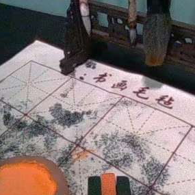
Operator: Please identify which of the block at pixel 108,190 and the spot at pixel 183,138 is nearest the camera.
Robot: the block at pixel 108,190
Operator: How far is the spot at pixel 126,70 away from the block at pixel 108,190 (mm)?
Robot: roughly 287 mm
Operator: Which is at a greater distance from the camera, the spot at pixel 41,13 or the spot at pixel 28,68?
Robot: the spot at pixel 41,13
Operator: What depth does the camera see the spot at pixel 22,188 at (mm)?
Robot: roughly 272 mm
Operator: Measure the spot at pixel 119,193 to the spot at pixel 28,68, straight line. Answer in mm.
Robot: roughly 359 mm
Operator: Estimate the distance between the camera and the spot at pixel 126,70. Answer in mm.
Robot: roughly 420 mm
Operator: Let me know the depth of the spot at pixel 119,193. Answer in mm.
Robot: roughly 146 mm
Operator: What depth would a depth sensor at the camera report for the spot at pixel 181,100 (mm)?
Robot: roughly 356 mm
